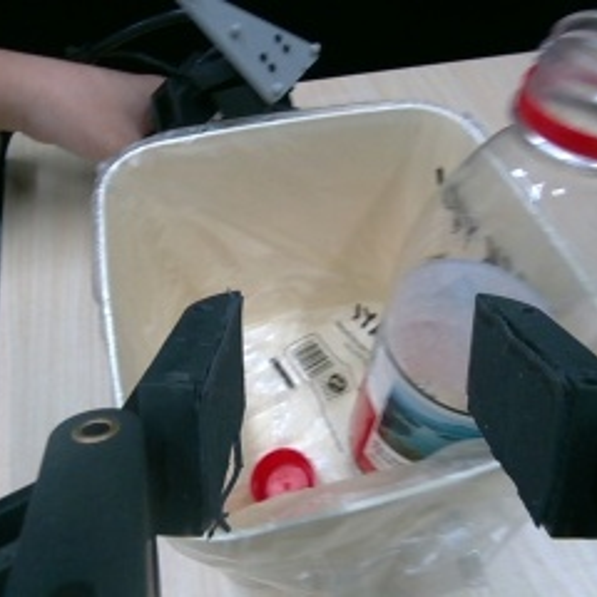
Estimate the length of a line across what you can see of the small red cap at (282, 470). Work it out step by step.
Real size ≈ 2.9 cm
Opposite edges: (253, 479), (310, 463)
Size in pixels = √((310 − 253)² + (479 − 463)²) = 59 px
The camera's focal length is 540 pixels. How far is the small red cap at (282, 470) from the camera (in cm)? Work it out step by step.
Distance = focal length × real size / size in pixels = 540 × 2.9 / 59 = 26.5 cm
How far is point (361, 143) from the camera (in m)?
0.245
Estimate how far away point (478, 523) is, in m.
0.188
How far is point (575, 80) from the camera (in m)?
0.104
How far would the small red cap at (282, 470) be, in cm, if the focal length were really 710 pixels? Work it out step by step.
Distance = focal length × real size / size in pixels = 710 × 2.9 / 59 = 34.9 cm
